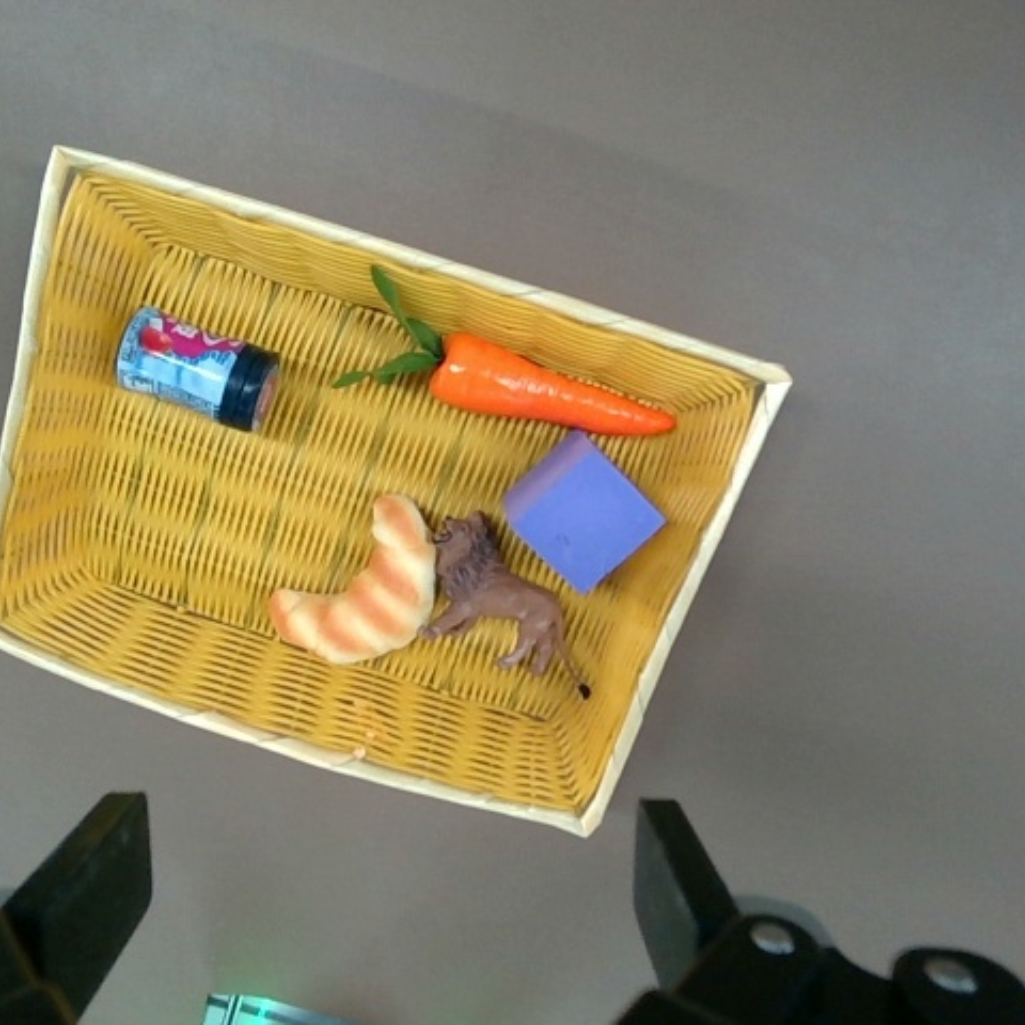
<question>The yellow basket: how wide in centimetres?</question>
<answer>The physical width of the yellow basket comes out to 38.1 centimeters.</answer>
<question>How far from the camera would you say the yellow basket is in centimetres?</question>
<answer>From where the picture was taken, the yellow basket is about 51.8 centimeters away.</answer>
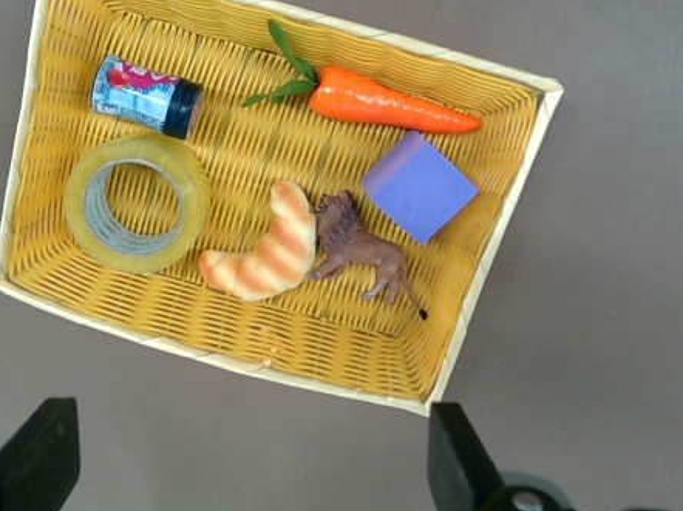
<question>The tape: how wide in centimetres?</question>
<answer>The physical width of the tape comes out to 11.4 centimeters.</answer>
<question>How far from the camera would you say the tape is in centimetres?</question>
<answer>From where the picture was taken, the tape is about 48.9 centimeters away.</answer>
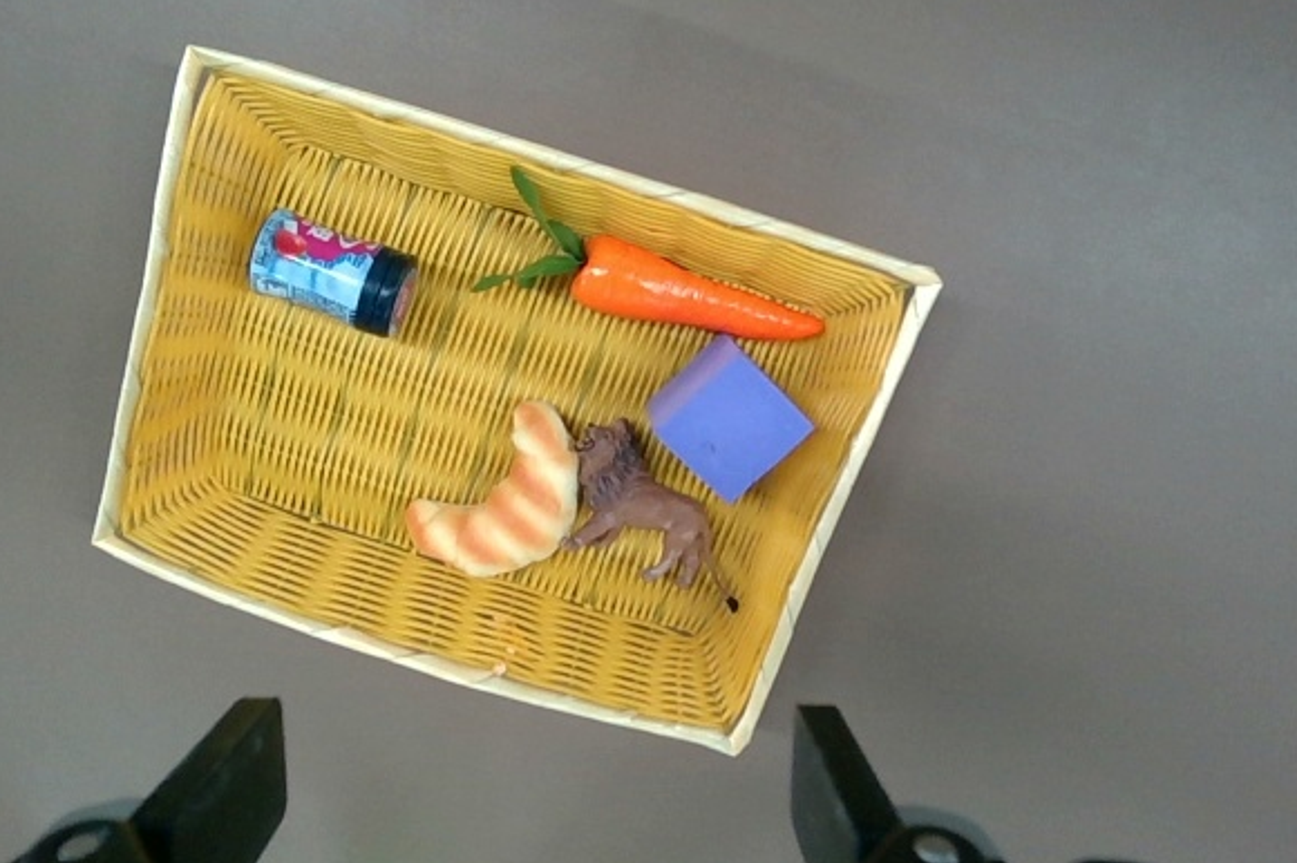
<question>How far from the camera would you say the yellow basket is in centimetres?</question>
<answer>From where the picture was taken, the yellow basket is about 52.4 centimeters away.</answer>
